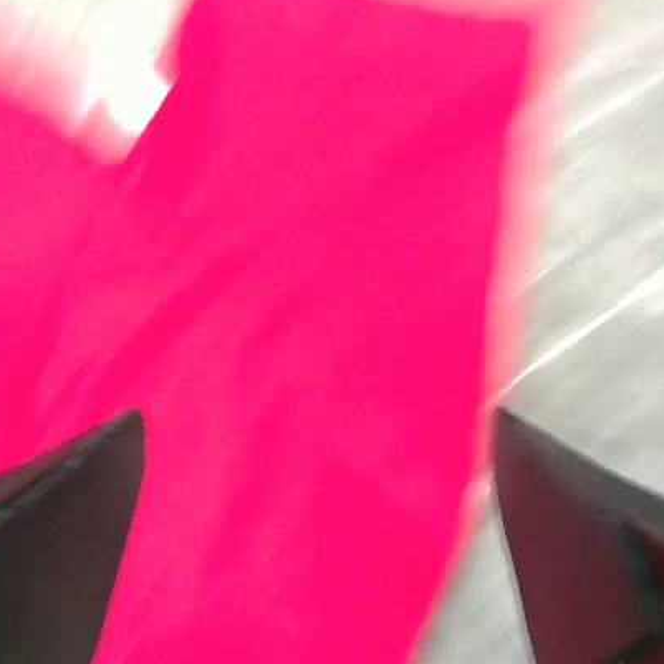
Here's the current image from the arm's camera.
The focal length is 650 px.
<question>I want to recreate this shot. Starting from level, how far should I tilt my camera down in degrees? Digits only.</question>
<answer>83</answer>
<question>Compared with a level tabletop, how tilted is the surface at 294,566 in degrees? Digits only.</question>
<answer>3</answer>
